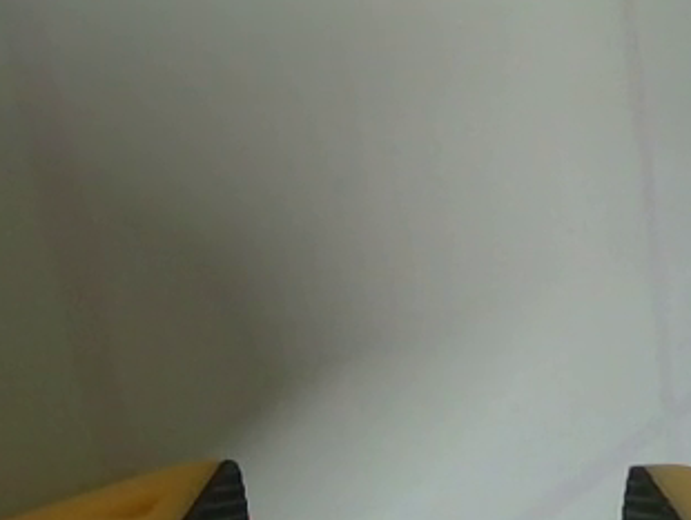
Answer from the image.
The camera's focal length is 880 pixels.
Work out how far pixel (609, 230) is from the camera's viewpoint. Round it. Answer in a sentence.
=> The distance from the camera to pixel (609, 230) is 14 centimetres.
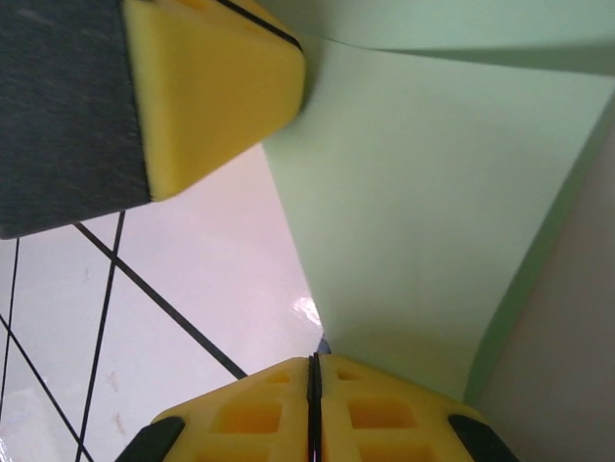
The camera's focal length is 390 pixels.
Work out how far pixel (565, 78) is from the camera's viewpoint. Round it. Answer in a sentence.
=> The distance from the camera to pixel (565, 78) is 6 centimetres.
